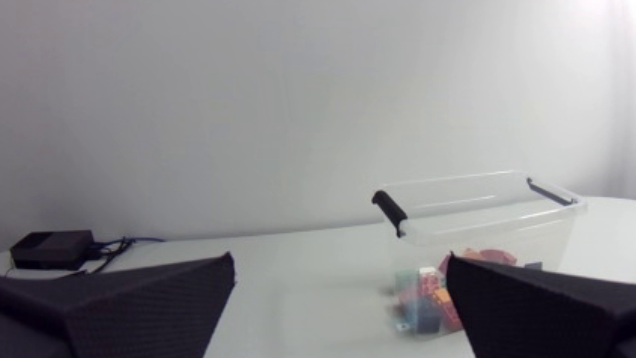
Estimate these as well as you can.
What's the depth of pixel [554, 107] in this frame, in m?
0.783 m

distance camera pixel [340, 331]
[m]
0.453 m

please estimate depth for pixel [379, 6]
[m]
0.686 m

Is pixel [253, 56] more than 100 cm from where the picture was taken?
no

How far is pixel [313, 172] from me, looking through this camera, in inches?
30.6 in

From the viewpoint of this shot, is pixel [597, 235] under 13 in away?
no

